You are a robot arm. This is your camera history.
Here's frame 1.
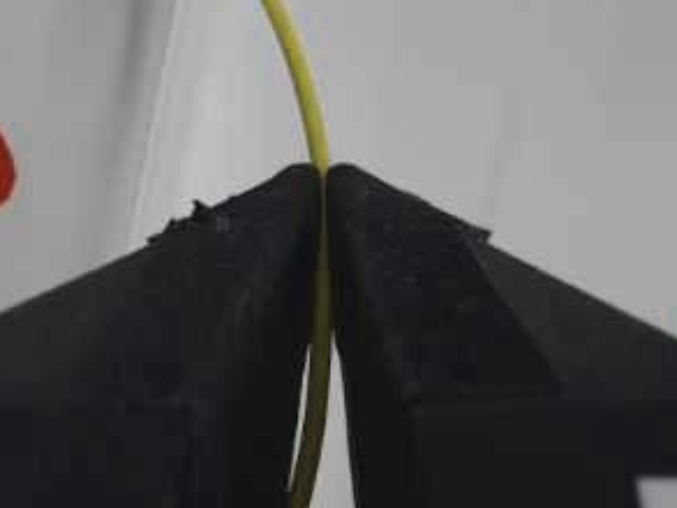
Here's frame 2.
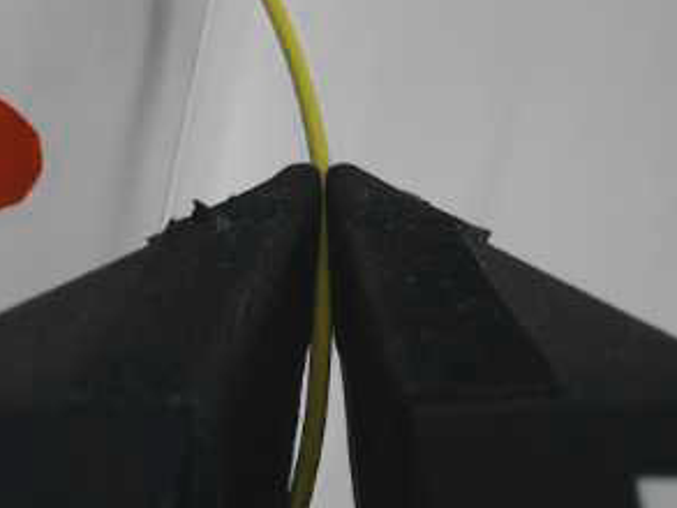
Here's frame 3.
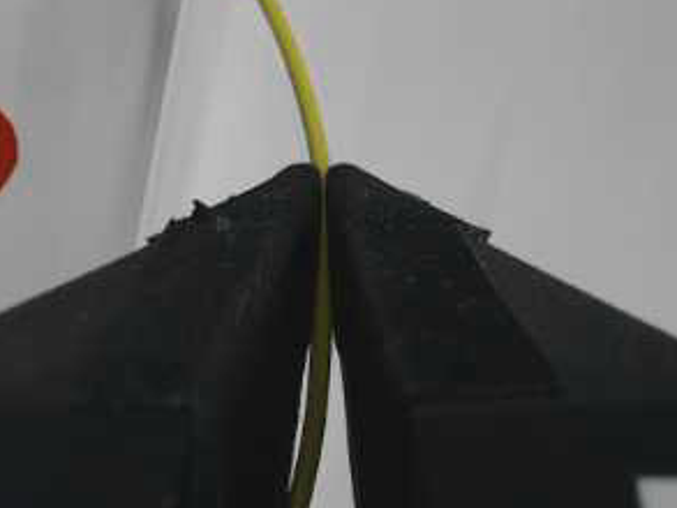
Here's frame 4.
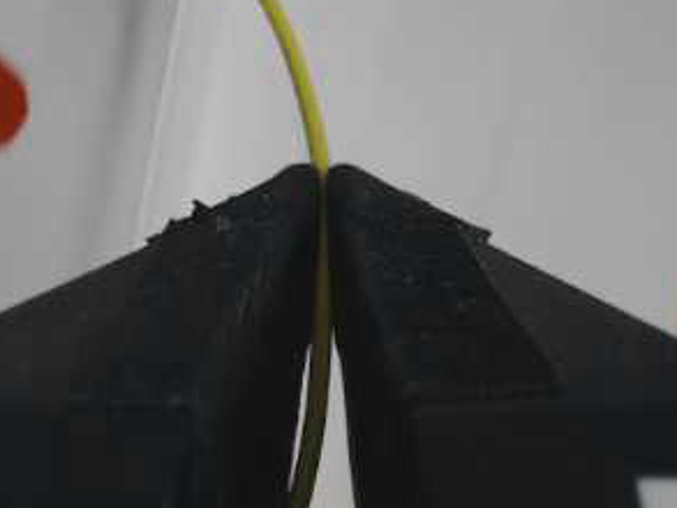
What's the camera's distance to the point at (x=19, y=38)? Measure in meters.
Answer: 0.195 m.
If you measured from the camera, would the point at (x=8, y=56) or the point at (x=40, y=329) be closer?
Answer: The point at (x=40, y=329).
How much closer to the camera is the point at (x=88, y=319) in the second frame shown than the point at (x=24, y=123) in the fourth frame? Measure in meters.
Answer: 0.103 m.
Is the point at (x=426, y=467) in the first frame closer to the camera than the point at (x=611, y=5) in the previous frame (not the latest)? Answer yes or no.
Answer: Yes.
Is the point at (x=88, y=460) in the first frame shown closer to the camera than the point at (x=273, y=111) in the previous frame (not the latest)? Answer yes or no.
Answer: Yes.
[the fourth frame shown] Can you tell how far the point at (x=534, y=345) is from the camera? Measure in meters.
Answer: 0.091 m.
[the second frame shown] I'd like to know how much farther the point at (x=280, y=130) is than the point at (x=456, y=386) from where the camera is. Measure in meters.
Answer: 0.132 m.
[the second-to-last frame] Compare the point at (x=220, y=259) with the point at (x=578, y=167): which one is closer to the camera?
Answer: The point at (x=220, y=259).
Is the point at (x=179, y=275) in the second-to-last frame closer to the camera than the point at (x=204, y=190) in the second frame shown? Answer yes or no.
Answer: Yes.
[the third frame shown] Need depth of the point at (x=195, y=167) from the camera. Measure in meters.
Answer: 0.217 m.
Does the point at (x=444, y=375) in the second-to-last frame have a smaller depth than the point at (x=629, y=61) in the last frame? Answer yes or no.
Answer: Yes.
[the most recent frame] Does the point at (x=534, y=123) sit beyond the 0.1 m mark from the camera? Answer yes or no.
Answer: Yes.
